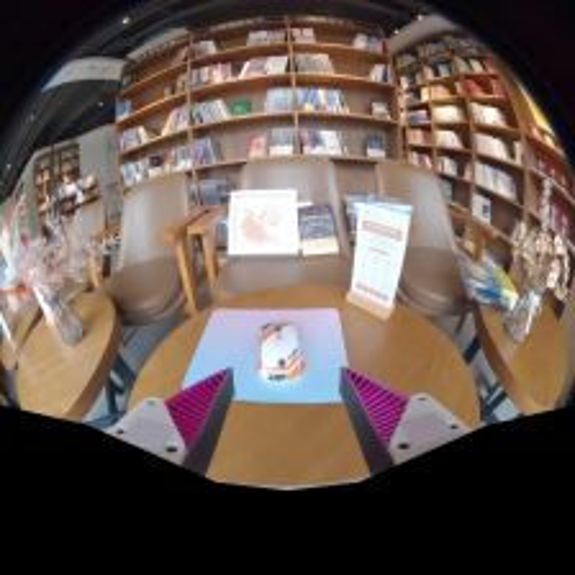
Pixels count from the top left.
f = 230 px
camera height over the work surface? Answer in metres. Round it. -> 0.30 m.
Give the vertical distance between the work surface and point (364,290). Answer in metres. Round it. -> 0.03 m.
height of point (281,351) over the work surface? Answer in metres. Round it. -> 0.04 m.
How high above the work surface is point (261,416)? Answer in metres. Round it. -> 0.00 m.
